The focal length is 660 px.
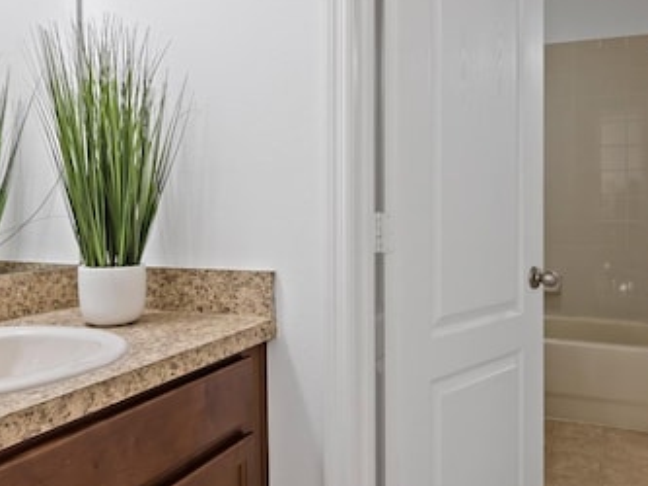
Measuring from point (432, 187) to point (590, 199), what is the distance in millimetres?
2816

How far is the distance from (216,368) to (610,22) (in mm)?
3631

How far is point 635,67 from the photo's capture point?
3.87m

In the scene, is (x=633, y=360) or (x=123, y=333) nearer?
(x=123, y=333)

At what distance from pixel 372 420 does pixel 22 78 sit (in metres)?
1.16

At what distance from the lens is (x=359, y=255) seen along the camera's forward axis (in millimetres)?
1452

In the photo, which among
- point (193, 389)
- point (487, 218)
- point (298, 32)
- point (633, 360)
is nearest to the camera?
point (193, 389)

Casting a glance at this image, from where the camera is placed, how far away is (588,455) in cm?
306

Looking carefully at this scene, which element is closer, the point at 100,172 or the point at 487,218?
the point at 100,172

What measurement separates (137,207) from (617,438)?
2793 mm

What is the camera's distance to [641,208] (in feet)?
12.8

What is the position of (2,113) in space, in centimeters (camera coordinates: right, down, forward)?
(-76, -31, 157)

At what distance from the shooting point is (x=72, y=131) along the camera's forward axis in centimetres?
139

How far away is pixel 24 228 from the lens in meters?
1.63

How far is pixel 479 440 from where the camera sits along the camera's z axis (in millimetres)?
1761

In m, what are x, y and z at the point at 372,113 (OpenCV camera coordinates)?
(0.11, -0.29, 1.47)

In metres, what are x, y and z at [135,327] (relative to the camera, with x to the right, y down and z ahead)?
(-0.40, 0.18, 1.42)

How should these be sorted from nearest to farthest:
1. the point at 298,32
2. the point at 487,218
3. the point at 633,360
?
the point at 298,32 → the point at 487,218 → the point at 633,360

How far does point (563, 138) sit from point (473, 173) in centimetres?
268

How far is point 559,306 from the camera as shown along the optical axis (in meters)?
4.14

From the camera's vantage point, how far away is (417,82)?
1.54 m

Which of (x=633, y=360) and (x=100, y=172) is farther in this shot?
(x=633, y=360)

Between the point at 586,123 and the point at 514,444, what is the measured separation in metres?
2.75
